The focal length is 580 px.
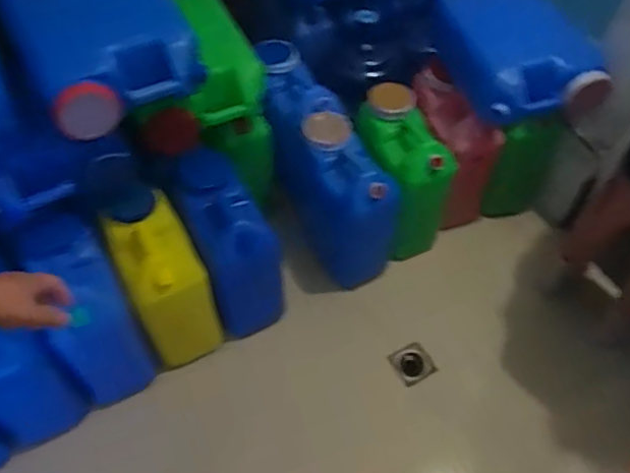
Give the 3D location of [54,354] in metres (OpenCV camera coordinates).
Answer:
(-0.513, 0.234, 1.159)

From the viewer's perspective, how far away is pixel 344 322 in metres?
1.608

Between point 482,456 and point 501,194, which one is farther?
point 501,194

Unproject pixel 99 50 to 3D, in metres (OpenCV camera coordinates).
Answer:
(-0.420, -0.363, 1.157)

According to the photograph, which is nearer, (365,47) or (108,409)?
(108,409)

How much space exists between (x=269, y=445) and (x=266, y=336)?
0.291m

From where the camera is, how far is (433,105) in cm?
162.8

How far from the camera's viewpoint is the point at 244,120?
1.512 metres

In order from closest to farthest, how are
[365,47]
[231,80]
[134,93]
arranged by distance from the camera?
[134,93]
[231,80]
[365,47]

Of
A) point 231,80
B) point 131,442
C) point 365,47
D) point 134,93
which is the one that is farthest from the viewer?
point 365,47

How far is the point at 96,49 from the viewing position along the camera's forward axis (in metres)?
1.168

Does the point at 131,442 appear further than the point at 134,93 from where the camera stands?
Yes

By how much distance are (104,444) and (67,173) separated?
29.18 inches

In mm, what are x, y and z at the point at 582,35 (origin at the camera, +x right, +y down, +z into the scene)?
(700, -526, 1481)

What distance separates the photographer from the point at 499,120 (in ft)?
4.744

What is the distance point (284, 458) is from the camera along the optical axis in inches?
60.16

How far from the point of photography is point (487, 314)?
1.542 m

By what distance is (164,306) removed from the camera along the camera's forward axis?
4.508 feet

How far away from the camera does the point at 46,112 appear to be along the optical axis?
110.8 cm

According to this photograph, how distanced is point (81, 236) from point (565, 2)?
4.574ft

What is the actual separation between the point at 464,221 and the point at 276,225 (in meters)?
0.675

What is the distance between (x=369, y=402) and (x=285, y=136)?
2.453 feet

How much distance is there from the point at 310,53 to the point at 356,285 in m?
0.738
